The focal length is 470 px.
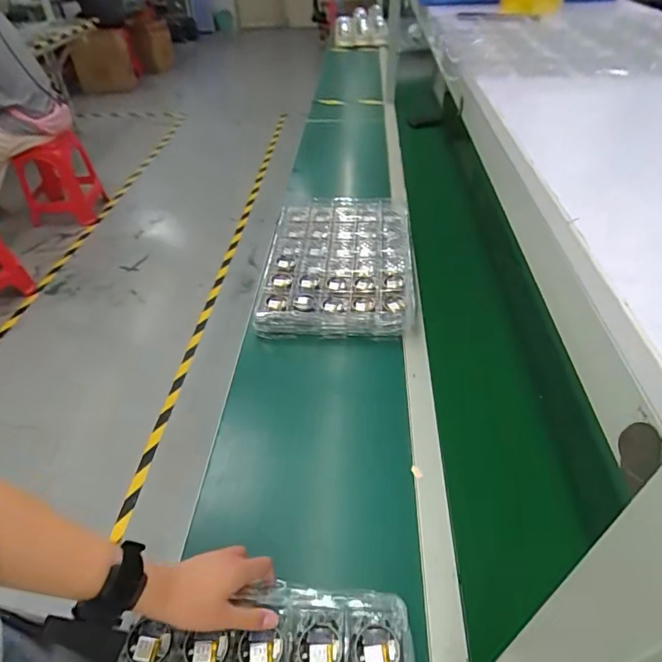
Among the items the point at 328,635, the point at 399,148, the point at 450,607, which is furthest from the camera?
the point at 399,148

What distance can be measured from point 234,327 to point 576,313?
5.555 ft

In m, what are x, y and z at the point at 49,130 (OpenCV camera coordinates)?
(-1.455, -1.035, 2.406)

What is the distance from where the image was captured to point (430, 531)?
61.0 centimetres

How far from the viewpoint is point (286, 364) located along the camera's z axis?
940 millimetres

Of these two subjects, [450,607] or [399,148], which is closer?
[450,607]

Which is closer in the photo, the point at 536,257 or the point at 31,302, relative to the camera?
the point at 536,257

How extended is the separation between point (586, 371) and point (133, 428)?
2053mm

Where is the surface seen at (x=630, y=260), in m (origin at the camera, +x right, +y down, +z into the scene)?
(0.578, -0.135, 0.898)

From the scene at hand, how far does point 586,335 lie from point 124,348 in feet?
6.847

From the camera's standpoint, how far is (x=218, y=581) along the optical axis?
482 mm

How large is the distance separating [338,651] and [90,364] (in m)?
2.152

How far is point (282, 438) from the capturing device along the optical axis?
1076 mm

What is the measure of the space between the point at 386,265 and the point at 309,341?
0.791 ft

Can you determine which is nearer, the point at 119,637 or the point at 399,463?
the point at 119,637

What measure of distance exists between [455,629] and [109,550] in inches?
15.05

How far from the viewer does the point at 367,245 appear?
102.0 cm

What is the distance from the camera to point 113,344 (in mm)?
2255

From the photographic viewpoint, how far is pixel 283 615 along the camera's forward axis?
490 millimetres

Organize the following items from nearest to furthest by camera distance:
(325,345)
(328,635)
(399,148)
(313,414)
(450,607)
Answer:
(328,635) < (450,607) < (325,345) < (313,414) < (399,148)

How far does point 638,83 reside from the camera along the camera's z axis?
0.524 meters

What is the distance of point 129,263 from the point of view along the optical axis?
241.9cm

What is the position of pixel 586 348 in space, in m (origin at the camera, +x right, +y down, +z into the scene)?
(0.386, 0.027, 0.705)
